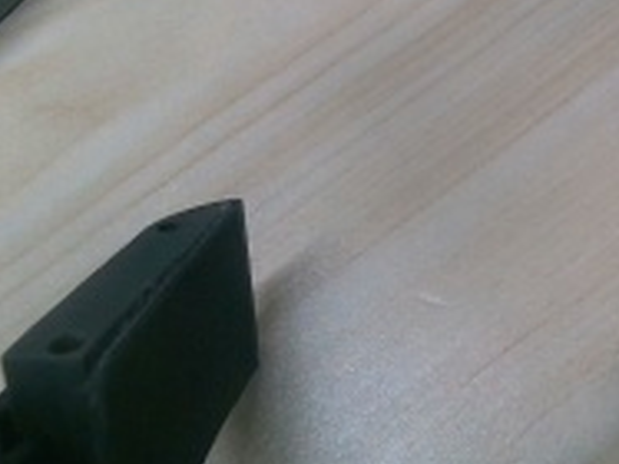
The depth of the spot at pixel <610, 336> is 9.8 cm.
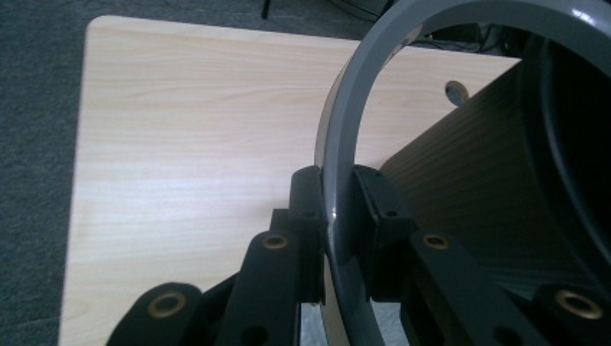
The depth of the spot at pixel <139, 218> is 34.8 cm.
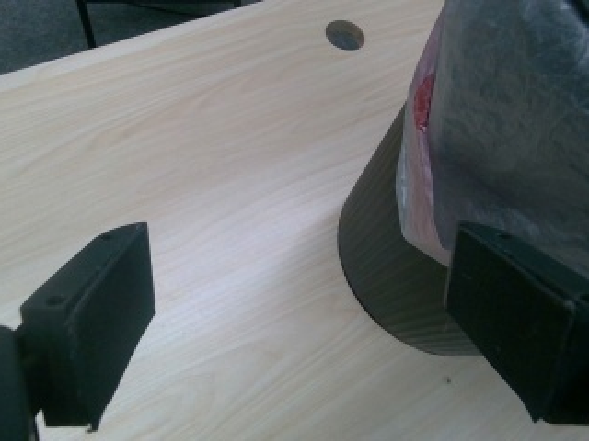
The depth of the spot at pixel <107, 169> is 35.4 cm.
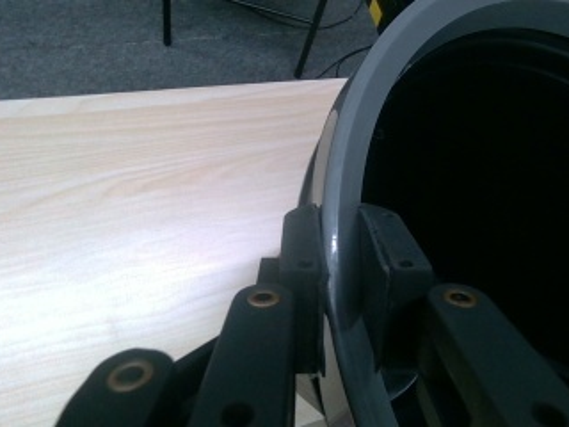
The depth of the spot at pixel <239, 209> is 41.3 cm.
